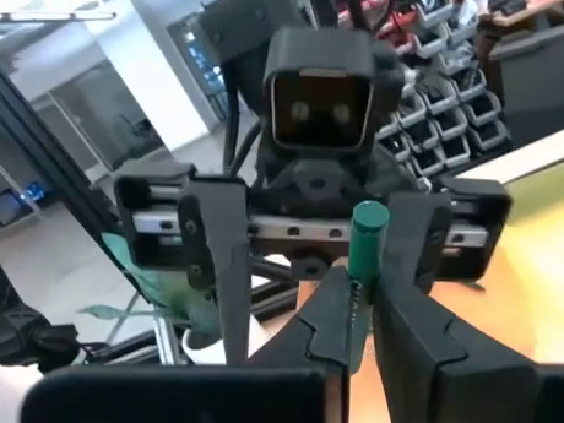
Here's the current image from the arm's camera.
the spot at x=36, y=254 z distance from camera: 5.17 m
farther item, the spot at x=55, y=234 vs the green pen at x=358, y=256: the spot at x=55, y=234
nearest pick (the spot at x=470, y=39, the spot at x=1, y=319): the spot at x=1, y=319
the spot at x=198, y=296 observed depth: 0.49 m
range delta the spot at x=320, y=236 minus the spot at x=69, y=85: -4.85 m
